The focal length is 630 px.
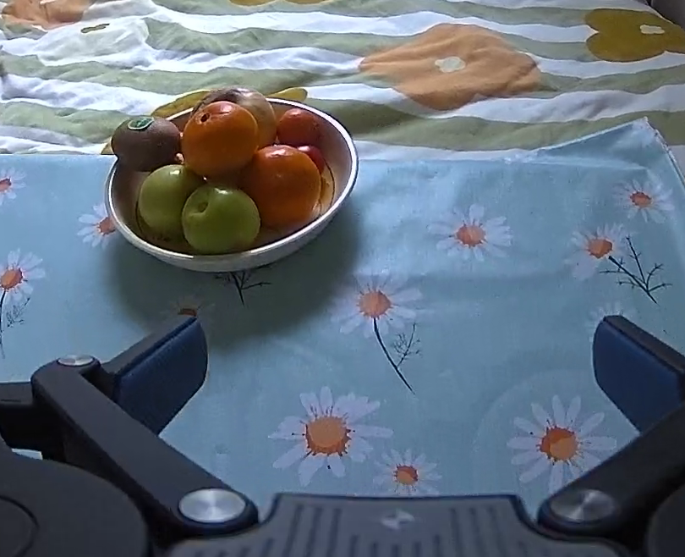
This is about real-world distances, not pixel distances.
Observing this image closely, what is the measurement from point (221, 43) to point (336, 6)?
237 mm

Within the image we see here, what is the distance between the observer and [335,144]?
50.1cm

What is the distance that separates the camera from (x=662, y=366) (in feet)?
0.329

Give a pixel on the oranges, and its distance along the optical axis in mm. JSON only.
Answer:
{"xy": [220, 138], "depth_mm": 421}

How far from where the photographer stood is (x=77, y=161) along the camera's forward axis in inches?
21.59

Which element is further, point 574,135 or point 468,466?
point 574,135

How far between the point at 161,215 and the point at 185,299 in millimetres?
62

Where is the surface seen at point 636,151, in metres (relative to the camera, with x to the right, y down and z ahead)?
(0.263, -0.108, 0.512)

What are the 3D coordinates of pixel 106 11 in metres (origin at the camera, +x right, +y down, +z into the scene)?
(-0.506, -0.536, 1.167)

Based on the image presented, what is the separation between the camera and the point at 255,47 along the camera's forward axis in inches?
41.02

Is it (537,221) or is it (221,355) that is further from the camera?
(537,221)

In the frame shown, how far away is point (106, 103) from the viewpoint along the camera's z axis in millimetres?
956

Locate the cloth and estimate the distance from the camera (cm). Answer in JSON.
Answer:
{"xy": [514, 246], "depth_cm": 45.0}

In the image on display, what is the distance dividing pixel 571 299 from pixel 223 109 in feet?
0.905

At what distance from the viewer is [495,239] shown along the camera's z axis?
0.457 metres

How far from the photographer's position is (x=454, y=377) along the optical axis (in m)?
0.381

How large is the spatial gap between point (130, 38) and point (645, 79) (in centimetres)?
91.6

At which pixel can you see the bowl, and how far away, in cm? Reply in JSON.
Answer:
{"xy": [341, 179], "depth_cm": 47.7}

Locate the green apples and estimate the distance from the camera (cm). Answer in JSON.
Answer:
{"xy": [220, 218], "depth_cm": 40.8}

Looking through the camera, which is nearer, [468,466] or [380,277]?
[468,466]

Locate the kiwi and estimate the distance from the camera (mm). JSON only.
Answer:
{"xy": [146, 142], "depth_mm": 457}

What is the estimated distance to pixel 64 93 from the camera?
986 millimetres
